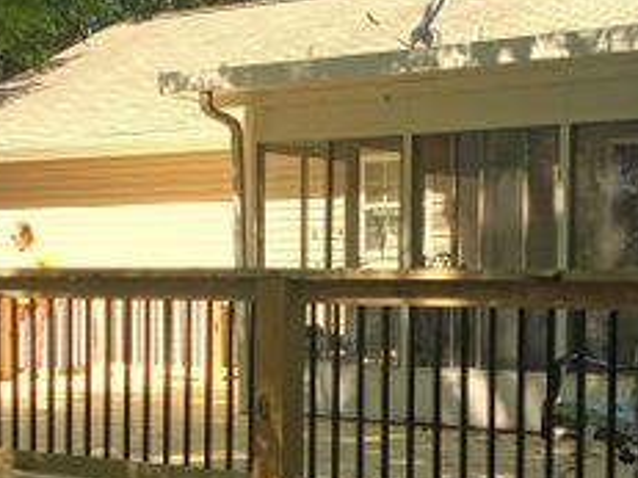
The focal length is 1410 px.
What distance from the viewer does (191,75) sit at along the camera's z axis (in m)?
9.18

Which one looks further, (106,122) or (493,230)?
(106,122)

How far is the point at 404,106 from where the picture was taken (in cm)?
888

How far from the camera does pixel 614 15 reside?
9792mm

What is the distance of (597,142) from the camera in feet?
27.2

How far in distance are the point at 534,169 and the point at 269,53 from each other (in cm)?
439

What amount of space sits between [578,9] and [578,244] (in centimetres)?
270

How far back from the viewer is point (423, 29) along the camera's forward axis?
932 centimetres

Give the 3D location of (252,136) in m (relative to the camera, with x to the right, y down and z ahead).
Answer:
(-0.45, -0.68, 9.44)

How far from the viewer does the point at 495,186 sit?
8.63 metres

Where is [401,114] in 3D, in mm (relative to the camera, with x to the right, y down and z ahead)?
(513, -776, 8905)

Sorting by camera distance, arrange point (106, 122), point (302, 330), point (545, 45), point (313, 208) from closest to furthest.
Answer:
point (302, 330) → point (545, 45) → point (313, 208) → point (106, 122)

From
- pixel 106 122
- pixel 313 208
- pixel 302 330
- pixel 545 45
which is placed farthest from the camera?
pixel 106 122

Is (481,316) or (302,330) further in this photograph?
(481,316)

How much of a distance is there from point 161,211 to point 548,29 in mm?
4575

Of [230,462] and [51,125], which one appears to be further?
[51,125]

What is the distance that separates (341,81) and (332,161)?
0.61 metres

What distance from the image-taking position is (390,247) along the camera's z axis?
29.8ft

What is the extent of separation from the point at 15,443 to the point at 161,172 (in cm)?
713

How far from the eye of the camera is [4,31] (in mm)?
8491

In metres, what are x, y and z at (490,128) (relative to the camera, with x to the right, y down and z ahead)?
(1.03, -0.66, 8.63)

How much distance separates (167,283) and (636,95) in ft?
12.2

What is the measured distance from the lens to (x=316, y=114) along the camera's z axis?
9.24 meters
